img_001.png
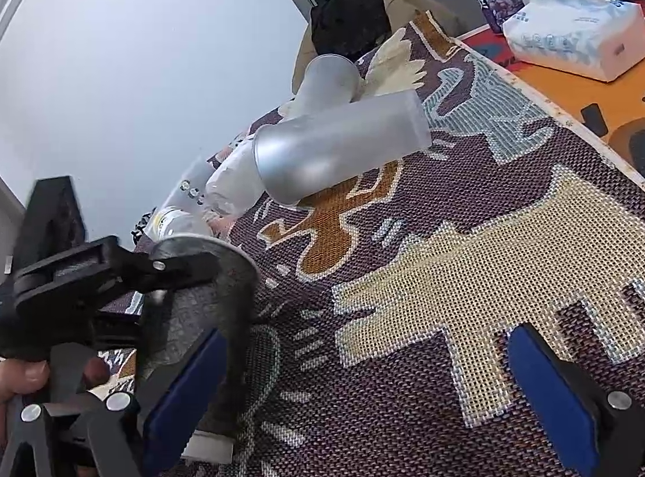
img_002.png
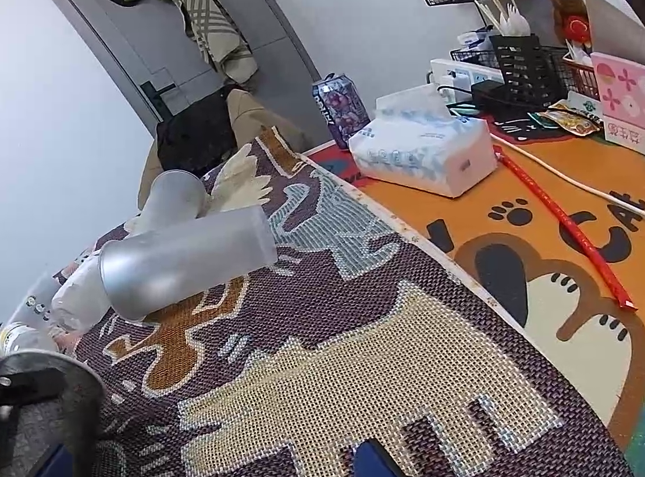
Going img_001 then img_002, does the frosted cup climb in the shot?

no

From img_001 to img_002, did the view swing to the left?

no

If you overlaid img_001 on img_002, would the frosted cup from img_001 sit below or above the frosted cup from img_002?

above

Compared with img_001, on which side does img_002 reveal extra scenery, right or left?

right

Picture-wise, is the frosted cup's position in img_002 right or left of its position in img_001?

left

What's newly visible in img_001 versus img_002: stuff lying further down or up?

down

